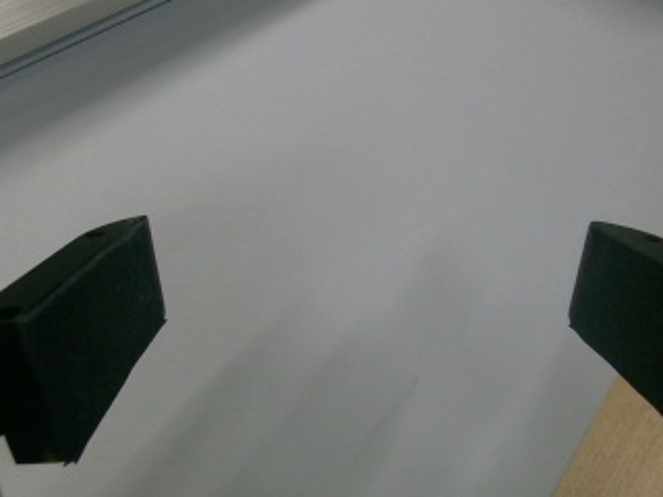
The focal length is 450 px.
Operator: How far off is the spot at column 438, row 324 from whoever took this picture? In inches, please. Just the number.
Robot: 5.6
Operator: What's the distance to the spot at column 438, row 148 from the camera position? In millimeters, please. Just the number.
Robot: 181
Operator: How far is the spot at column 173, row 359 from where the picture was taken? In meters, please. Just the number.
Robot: 0.131
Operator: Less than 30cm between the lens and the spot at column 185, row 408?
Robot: yes
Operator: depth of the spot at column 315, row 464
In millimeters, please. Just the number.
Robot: 118
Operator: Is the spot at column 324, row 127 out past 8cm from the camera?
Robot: yes
